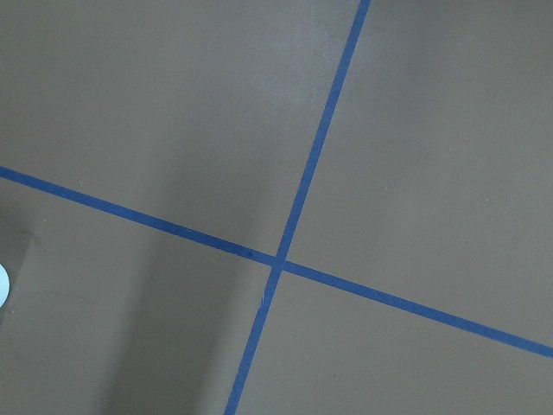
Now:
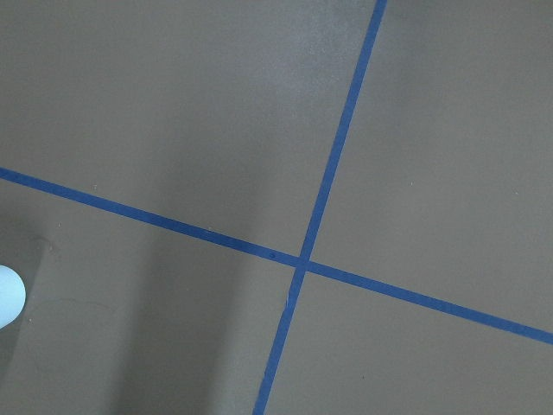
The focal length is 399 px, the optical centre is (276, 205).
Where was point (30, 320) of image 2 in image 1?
[13, 311]
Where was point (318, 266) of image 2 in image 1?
[293, 266]
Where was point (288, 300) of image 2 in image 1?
[263, 298]
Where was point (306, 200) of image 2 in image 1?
[284, 201]
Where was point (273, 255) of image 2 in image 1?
[250, 254]
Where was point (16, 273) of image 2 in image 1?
[2, 265]
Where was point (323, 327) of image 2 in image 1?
[297, 325]
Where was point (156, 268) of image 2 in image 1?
[137, 264]
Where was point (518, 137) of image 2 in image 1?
[490, 145]
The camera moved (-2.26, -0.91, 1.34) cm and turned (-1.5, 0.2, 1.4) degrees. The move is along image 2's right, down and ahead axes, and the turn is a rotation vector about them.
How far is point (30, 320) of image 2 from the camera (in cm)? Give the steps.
Match in image 1: (13, 311)
Lens distortion: small
Without the rotation = (13, 311) rotated by (1.5, -0.2, -1.4) degrees = (15, 306)
Disparity in x = 15 − 30 = -15 px
Pixels from centre = 15 − 276 = -261 px
Depth = (focal length × move right − pixels from centre × move ahead) / disparity = (399 × (-2.26) − (-261) × 1.34) / (-15) = (-901.74 − (-349.74)) / (-15) = -552 / (-15) = 36.8 cm
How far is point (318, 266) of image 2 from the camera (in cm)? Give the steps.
Match in image 1: (293, 266)
Lens distortion: small
Without the rotation = (293, 266) rotated by (1.5, -0.2, -1.4) degrees = (293, 255)
Disparity in x = 293 − 318 = -25 px
Pixels from centre = 293 − 276 = 17 px
Depth = (focal length × move right − pixels from centre × move ahead) / disparity = (399 × (-2.26) − 17 × 1.34) / (-25) = (-901.74 − 22.78) / (-25) = -924.52 / (-25) = 37.0 cm
